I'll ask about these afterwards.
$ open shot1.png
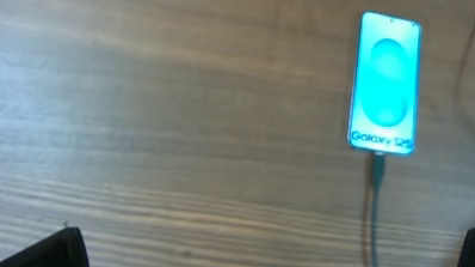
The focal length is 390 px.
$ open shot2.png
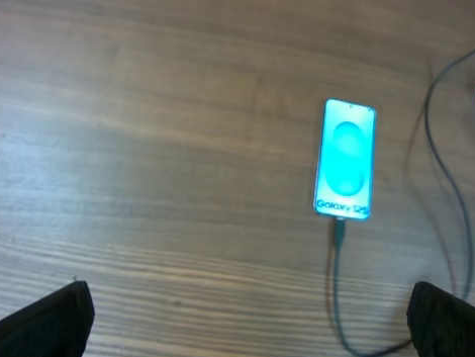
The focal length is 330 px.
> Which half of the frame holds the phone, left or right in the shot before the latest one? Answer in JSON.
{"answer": "right"}
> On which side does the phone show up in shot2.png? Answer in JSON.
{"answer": "right"}
